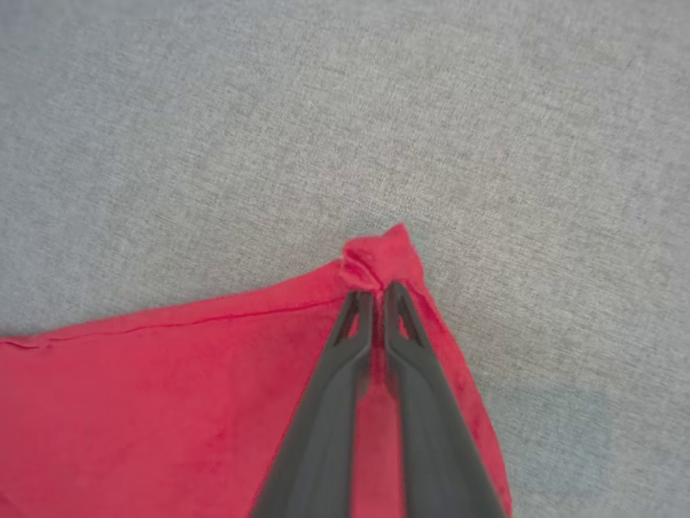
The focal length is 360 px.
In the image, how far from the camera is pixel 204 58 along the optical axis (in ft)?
0.54

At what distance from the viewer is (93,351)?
16.0 centimetres

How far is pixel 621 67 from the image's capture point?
0.14 metres

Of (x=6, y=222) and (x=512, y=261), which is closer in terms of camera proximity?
(x=512, y=261)

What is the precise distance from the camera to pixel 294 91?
0.518ft

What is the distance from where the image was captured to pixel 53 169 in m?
0.17

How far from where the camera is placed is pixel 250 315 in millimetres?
150

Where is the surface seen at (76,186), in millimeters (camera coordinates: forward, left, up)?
(172, 127, 34)

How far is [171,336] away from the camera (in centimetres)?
15.5

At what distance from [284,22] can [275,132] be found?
51 millimetres

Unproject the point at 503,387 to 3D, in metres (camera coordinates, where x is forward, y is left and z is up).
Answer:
(0.143, -0.065, -0.053)

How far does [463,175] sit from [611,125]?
0.212 ft

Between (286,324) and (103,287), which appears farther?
(103,287)

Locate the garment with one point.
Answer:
(379,254)

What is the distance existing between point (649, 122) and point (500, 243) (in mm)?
81

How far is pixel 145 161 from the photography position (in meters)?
0.17

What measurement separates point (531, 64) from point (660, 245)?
0.09m
